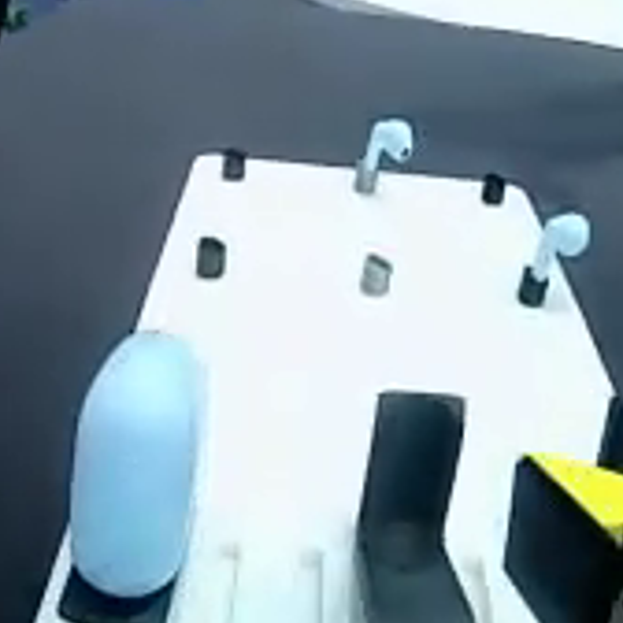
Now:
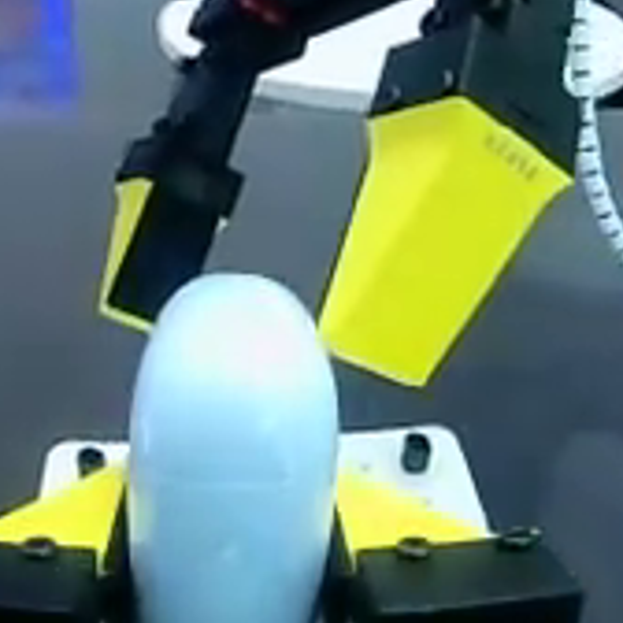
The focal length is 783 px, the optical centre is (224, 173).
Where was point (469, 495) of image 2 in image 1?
[537, 232]
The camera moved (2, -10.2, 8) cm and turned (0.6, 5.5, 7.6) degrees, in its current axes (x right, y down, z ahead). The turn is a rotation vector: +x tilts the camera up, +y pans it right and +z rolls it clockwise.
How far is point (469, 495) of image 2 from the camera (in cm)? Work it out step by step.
Match in image 1: (537, 232)
Lens distortion: too large to triangulate
Depth by eye ≈ 25.4 cm
